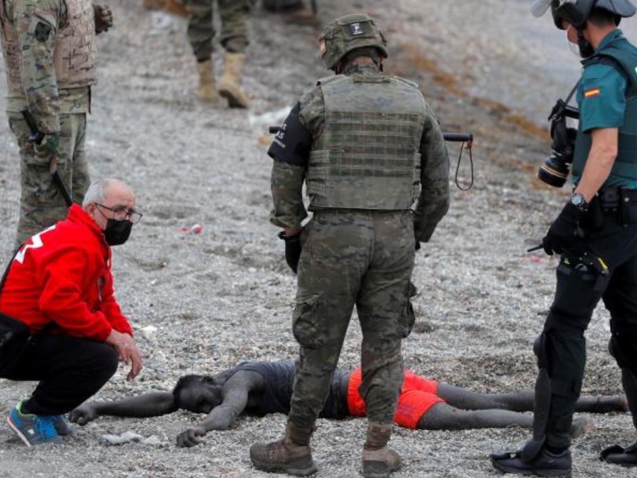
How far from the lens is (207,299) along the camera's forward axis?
1580 centimetres

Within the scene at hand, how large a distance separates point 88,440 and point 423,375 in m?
2.71

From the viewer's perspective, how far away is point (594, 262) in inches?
406

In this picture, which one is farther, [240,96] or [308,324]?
[240,96]

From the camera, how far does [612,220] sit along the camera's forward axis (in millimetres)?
10405

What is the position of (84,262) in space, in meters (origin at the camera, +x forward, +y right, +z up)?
(10.65, -0.96, -0.10)

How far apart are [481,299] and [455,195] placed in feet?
16.3

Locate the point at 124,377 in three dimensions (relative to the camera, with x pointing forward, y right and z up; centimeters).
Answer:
(1345, -101, -72)

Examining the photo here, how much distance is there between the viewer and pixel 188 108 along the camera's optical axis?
25.7 metres

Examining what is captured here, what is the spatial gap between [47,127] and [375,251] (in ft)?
11.4

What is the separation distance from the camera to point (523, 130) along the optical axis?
86.3ft

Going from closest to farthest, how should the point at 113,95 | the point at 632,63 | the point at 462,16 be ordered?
the point at 632,63 < the point at 113,95 < the point at 462,16

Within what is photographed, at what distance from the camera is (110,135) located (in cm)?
2324

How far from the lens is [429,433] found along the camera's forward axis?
1214 centimetres

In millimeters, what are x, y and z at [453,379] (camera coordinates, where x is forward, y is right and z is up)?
(13601, 711, -736)

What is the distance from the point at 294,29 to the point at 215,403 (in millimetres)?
19778

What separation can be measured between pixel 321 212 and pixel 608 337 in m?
5.03

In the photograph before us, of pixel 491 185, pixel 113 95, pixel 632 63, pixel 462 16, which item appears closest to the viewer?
pixel 632 63

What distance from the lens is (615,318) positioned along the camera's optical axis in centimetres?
1101

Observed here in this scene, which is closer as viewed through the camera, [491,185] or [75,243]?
[75,243]

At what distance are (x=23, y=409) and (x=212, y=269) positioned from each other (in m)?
5.91

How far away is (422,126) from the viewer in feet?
33.4

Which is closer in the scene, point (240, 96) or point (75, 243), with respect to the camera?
point (75, 243)
